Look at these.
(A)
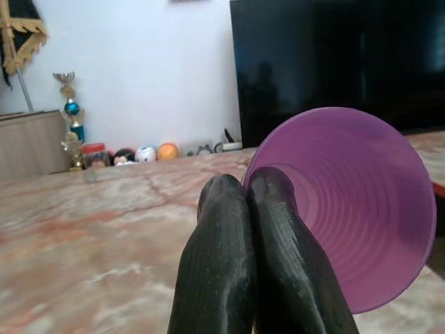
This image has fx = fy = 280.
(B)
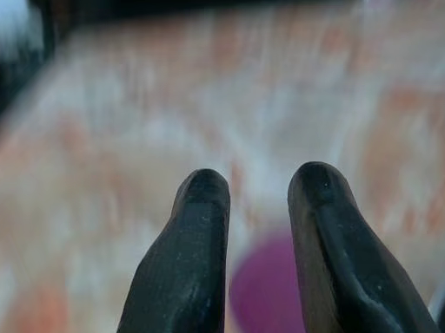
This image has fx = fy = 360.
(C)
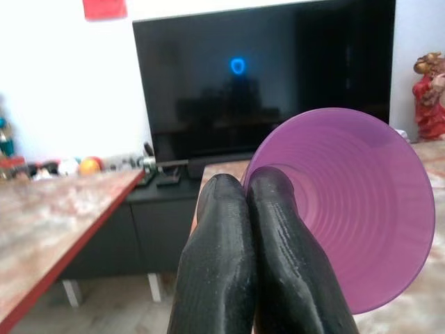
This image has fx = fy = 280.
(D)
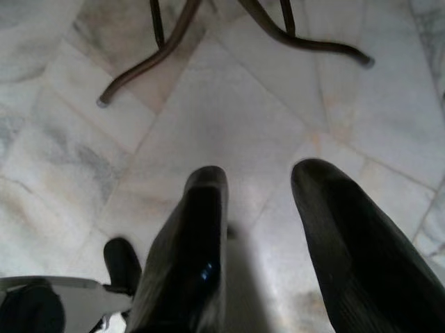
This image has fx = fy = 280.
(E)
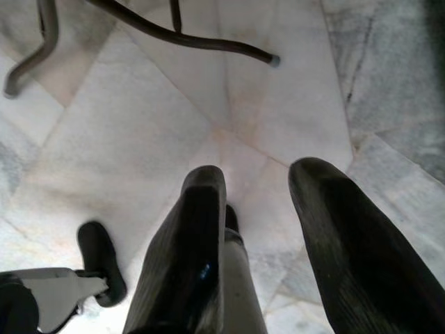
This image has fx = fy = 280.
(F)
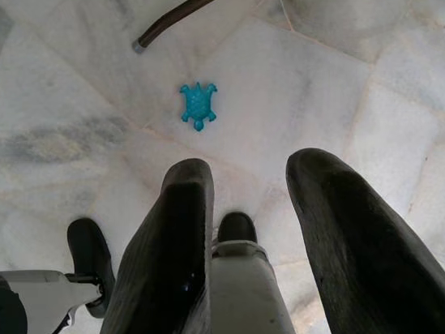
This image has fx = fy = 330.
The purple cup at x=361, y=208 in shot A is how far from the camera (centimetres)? 13.8 cm.
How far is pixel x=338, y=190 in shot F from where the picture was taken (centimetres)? 7.2 cm.
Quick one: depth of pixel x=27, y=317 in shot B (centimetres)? 25.9 cm.
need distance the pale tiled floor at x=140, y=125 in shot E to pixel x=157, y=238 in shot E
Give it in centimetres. 61.5 cm.
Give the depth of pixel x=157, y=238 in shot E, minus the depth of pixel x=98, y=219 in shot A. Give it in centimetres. -41.1 cm.
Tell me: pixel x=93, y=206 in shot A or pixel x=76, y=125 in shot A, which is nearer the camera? Pixel x=93, y=206 in shot A.
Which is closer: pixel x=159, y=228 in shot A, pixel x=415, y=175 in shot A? Pixel x=415, y=175 in shot A.
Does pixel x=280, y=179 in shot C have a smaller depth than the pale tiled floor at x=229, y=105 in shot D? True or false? True.
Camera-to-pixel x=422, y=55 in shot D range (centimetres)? 65.5 cm.
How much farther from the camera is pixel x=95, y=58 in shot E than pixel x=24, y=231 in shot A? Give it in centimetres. 18.1 cm.
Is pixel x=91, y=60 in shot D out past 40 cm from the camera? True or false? True.
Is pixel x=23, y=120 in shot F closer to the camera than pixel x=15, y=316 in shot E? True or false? False.
